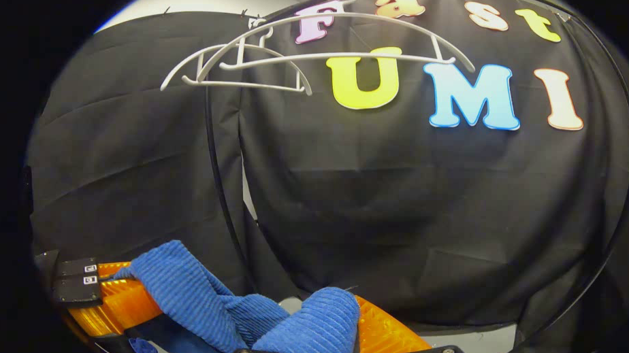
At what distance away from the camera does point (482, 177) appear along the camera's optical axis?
57.9cm

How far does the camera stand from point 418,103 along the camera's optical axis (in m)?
0.682

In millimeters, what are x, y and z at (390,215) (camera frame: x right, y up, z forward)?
(282, -165, 762)

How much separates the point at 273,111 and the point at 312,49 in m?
0.381

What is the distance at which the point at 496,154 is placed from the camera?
54.2 centimetres

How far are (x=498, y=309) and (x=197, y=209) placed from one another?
4.798 feet

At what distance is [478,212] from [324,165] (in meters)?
0.630

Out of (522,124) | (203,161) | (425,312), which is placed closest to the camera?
(522,124)

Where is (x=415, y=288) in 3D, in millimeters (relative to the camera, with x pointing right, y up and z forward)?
(401, -515, 703)

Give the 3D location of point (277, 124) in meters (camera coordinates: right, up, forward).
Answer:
(-0.173, 0.272, 0.960)

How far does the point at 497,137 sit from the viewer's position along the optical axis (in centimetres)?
53.3

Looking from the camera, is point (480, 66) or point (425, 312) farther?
point (425, 312)

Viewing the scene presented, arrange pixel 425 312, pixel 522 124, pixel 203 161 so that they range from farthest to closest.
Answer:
pixel 203 161
pixel 425 312
pixel 522 124

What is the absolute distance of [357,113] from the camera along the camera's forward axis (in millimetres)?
797

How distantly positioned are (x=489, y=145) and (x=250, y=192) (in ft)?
3.540

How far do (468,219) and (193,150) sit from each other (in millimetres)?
1179

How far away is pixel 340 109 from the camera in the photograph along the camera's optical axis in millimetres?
823

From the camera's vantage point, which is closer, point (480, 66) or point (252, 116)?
point (480, 66)

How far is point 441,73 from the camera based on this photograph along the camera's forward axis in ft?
2.024

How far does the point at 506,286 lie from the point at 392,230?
0.587 meters

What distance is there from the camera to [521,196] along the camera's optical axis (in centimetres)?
49.1

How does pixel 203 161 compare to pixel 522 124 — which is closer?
pixel 522 124

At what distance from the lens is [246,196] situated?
3.577 feet
